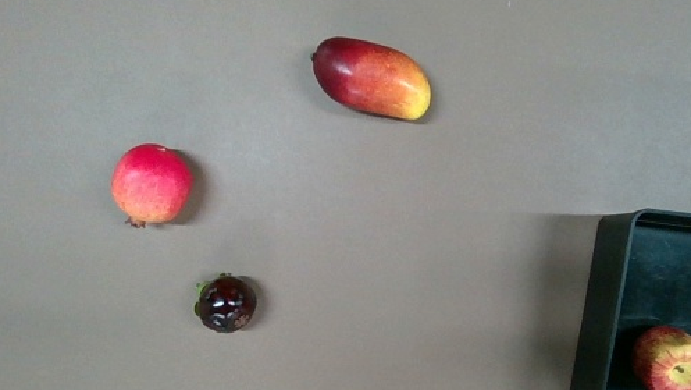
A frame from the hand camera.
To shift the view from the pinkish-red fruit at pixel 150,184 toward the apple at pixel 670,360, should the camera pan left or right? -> right
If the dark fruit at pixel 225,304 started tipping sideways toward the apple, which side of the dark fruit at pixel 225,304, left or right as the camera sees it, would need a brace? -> right
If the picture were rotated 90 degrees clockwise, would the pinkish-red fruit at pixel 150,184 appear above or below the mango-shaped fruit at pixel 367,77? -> above
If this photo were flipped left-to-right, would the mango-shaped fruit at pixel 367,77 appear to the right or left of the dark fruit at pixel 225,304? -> left
